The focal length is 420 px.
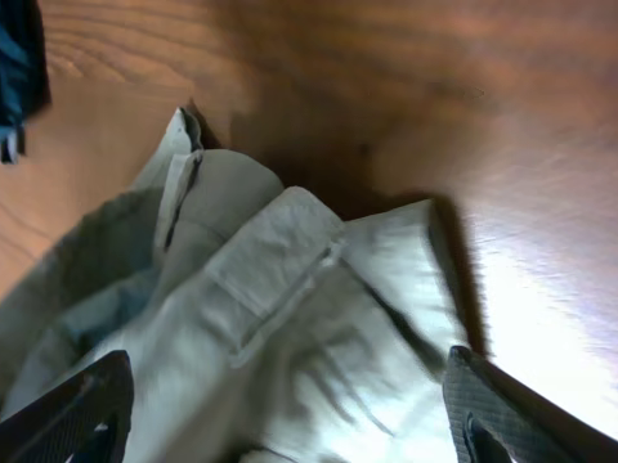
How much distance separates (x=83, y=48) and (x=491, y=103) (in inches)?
13.25

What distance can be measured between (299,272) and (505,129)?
93 millimetres

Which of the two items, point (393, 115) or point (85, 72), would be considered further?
point (85, 72)

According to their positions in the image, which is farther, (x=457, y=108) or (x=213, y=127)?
(x=213, y=127)

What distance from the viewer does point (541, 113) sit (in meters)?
0.147

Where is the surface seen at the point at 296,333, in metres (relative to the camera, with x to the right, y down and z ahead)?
(-0.006, 0.050, 0.203)

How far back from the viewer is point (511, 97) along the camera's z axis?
15.1 cm

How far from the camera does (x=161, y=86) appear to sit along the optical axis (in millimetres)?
281

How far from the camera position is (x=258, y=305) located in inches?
6.43

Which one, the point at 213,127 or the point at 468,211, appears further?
the point at 213,127

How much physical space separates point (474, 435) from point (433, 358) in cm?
10.3

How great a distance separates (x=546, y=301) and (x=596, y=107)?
0.068m

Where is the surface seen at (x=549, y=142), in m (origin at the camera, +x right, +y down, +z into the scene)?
(0.082, -0.031, 0.147)

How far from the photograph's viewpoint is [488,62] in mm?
154

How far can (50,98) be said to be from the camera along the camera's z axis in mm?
400

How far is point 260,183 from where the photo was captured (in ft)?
0.636

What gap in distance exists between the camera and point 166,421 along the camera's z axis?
153 mm

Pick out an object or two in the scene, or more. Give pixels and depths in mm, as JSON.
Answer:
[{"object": "beige trousers", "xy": [316, 360], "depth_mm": 201}, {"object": "waistband", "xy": [263, 257], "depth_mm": 166}, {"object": "brown wooden table", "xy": [547, 142], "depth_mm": 147}]
